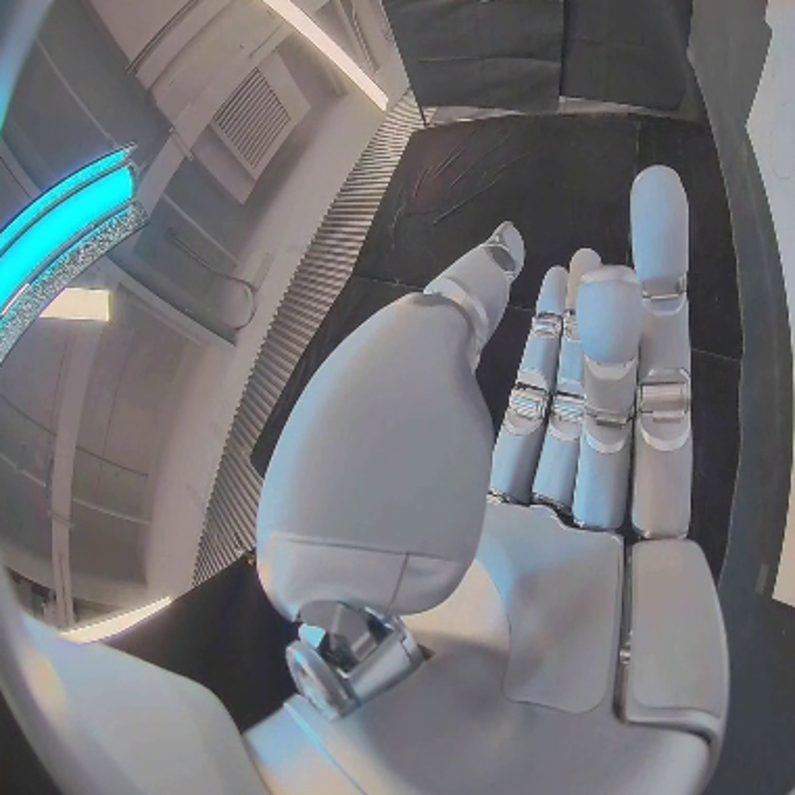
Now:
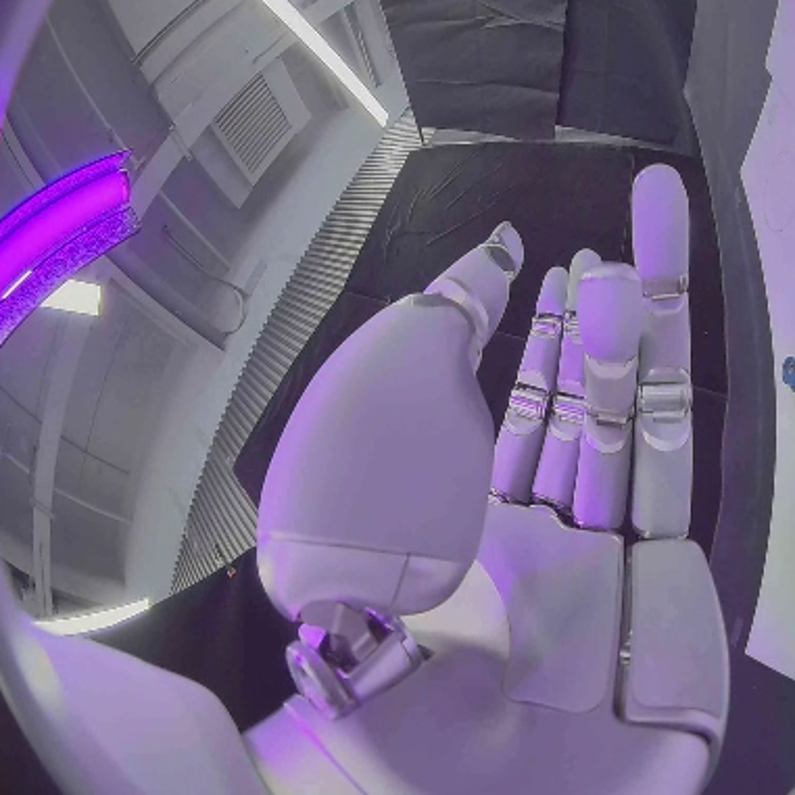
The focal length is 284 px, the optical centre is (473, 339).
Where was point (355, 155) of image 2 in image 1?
[357, 141]
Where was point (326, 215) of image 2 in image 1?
[331, 203]
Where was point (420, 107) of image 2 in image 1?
[420, 87]
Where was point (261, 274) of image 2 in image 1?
[269, 266]
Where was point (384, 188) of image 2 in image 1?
[388, 171]
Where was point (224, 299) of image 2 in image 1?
[233, 295]
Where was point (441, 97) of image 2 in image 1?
[441, 74]
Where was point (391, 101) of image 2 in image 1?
[390, 84]
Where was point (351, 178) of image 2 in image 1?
[354, 164]
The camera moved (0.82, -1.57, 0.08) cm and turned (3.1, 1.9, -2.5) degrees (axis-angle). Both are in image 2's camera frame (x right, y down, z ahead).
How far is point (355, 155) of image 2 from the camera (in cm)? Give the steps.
In image 1: (357, 141)
Lens distortion: too large to triangulate
Estimated depth ≈ 164.2 cm
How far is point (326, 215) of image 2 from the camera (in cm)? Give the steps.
In image 1: (331, 203)
Lens distortion: too large to triangulate
Estimated depth ≈ 140.3 cm
